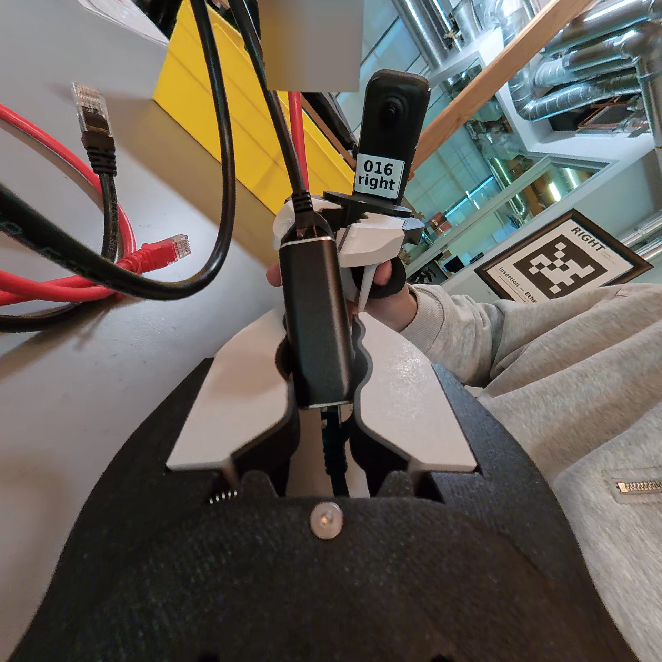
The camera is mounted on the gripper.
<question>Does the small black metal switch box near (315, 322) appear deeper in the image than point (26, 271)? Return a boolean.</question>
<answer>false</answer>
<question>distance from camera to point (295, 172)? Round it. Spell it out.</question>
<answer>eleven centimetres</answer>
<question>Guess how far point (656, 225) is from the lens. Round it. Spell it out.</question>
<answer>two hundred thirty-three centimetres</answer>
